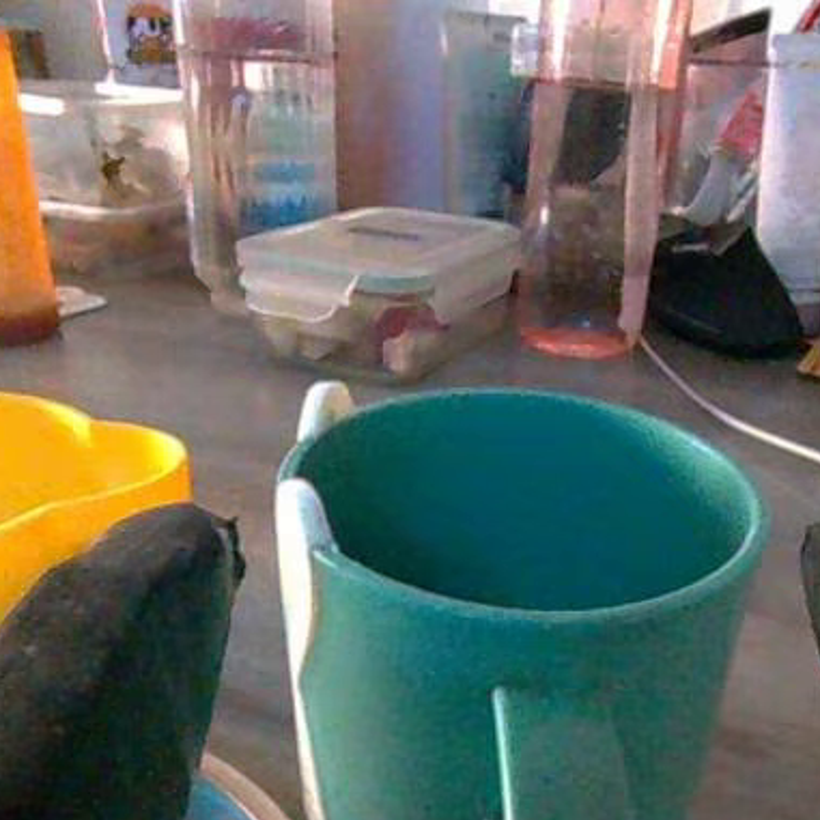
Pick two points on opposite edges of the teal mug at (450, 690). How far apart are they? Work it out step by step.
Actual size ≈ 7.1 cm
Edges: (289, 645), (702, 760)
Apparent size = √((702 − 289)² + (760 − 645)²) = 429 px
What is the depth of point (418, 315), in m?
0.416
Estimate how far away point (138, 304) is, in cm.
53.2
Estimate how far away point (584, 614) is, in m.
0.115
